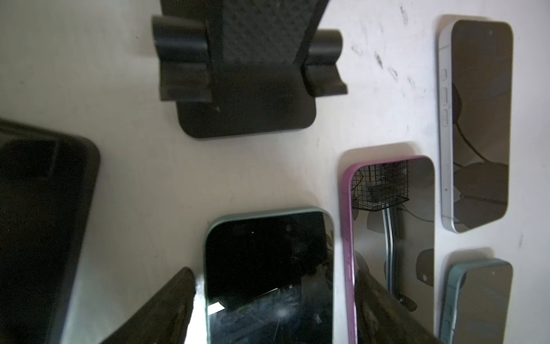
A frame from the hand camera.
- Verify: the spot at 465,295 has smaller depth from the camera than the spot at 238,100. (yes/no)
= no
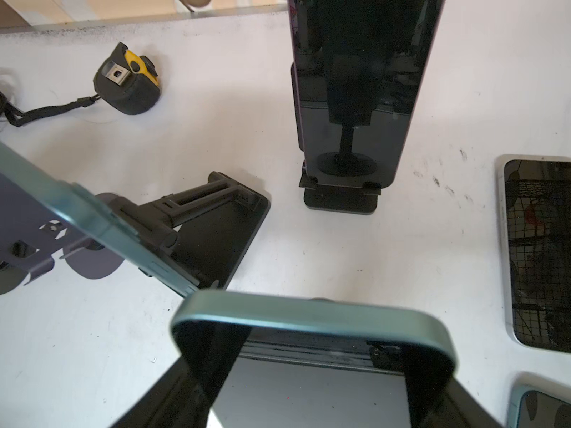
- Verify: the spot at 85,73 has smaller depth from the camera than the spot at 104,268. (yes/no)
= no
